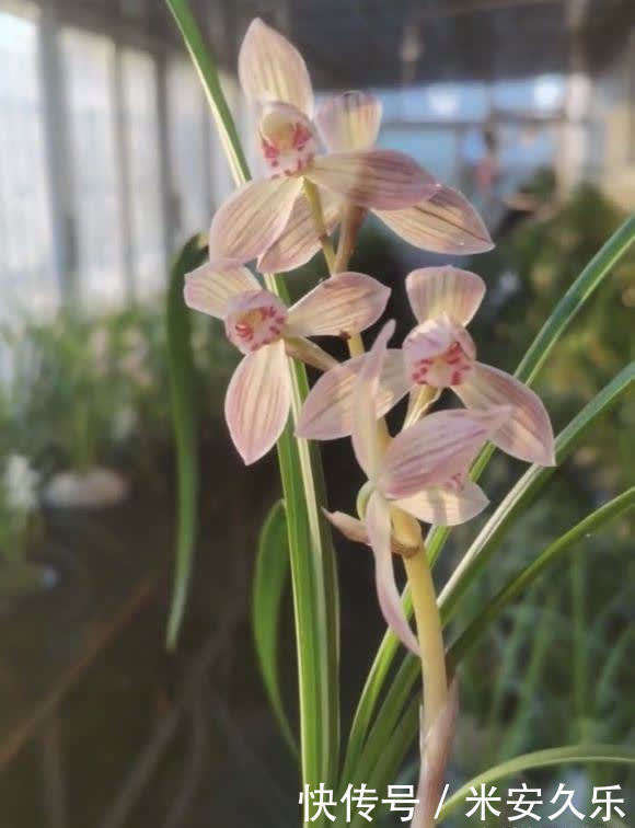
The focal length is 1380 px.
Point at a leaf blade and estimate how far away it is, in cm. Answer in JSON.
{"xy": [182, 430], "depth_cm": 31.0}
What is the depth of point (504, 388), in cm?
25.5
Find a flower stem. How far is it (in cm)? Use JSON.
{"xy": [430, 667], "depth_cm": 25.9}
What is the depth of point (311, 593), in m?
0.286
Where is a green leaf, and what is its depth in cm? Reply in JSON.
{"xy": [523, 374], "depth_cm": 27.7}
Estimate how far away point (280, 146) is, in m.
0.244
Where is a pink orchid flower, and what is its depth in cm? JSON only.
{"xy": [410, 476], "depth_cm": 23.9}
